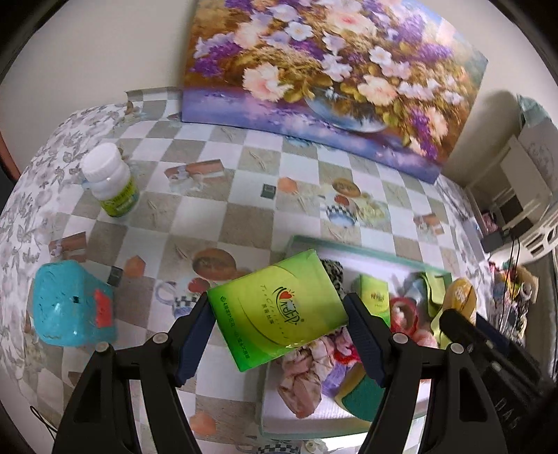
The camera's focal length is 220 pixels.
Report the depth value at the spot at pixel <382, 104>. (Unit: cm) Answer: ~30.7cm.
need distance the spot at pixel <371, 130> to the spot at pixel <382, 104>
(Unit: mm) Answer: ~59mm.
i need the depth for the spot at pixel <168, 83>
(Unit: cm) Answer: ~35.8cm.
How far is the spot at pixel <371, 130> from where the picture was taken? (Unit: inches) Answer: ~13.7in.
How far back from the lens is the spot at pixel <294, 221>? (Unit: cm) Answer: ~29.1cm.
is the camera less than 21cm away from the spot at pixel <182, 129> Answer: No.
